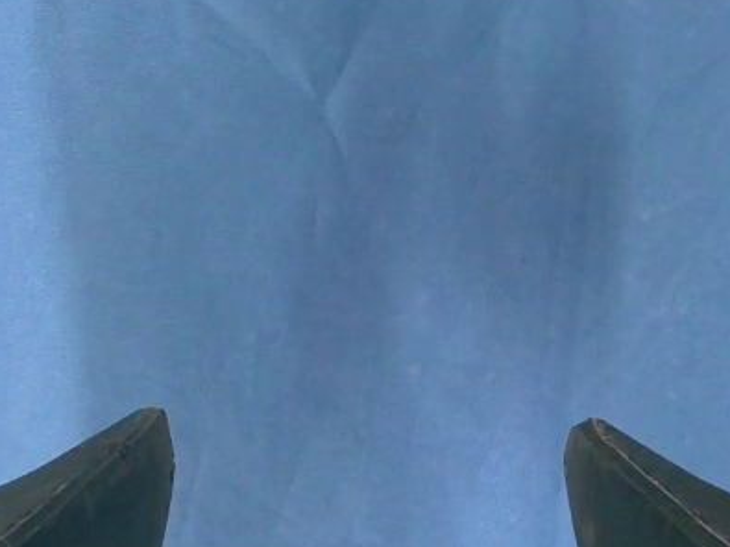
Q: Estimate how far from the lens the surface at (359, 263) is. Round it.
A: Roughly 10 inches
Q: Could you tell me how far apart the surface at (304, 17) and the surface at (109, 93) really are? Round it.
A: Roughly 3 inches
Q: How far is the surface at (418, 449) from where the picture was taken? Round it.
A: Roughly 10 inches
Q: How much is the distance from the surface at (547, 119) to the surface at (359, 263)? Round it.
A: Roughly 3 inches
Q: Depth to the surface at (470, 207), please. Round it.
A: Roughly 9 inches
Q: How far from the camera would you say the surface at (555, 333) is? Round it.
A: Roughly 9 inches
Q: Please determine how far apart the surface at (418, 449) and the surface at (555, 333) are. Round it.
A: Roughly 2 inches
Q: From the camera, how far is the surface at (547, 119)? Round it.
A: Roughly 9 inches
